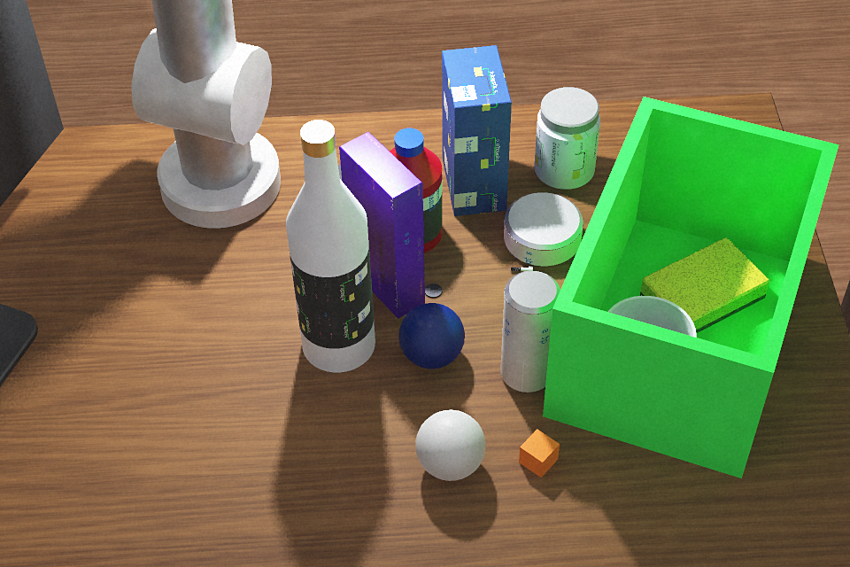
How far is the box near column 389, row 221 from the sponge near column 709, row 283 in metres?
0.3 metres
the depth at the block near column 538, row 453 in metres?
1.3 metres
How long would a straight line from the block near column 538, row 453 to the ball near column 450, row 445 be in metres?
0.1 metres
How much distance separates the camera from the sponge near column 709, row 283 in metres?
1.4 metres
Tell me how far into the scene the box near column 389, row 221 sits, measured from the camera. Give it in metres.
1.3 metres
